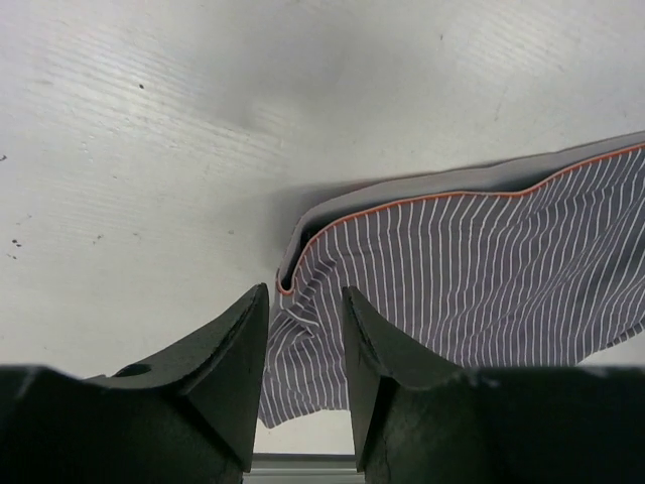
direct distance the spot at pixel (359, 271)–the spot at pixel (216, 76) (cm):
15
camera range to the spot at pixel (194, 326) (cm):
27
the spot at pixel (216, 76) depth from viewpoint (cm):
18
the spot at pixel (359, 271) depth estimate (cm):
26
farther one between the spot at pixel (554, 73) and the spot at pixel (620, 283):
spot at pixel (620, 283)
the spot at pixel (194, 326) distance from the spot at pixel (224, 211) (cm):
10
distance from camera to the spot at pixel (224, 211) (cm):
22
